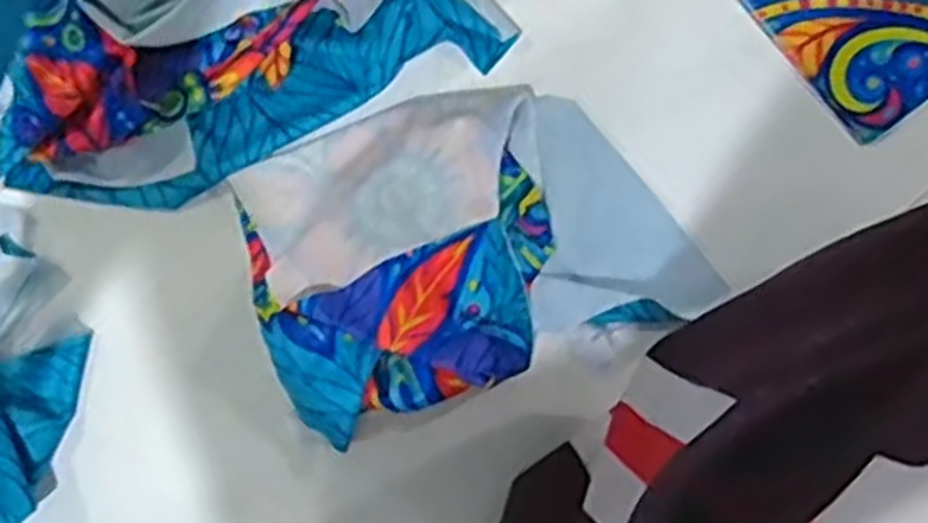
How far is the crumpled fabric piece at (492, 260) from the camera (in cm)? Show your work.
Edges: (274, 371), (674, 218)
True size ≈ 27.9 cm
Apparent size = √((674 − 274)² + (371 − 218)²) = 428 px
Focal length ≈ 980 px
Depth = focal length × true size / apparent size = 980 × 27.9 / 428 = 63.9 cm
